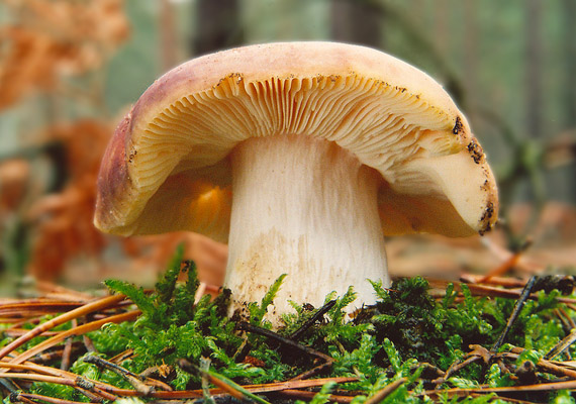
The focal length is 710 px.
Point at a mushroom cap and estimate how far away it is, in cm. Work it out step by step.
Position in the image: (300, 103)
Edges: (112, 139), (473, 136)
Span in pixels = √((473 - 112)² + (139 - 136)²) = 361 px
Real span ≈ 8.8 cm
Depth = focal length · real span / span in pixels = 710 · 8.8 / 361 = 17.3 cm
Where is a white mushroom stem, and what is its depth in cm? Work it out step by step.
Position in the image: (303, 222)
Edges: (277, 135), (321, 303)
Span in pixels = √((321 - 277)² + (303 - 135)²) = 174 px
Real span ≈ 4.4 cm
Depth = focal length · real span / span in pixels = 710 · 4.4 / 174 = 18.0 cm
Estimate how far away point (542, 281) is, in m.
0.180
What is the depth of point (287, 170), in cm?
18.2
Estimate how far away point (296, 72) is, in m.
0.152
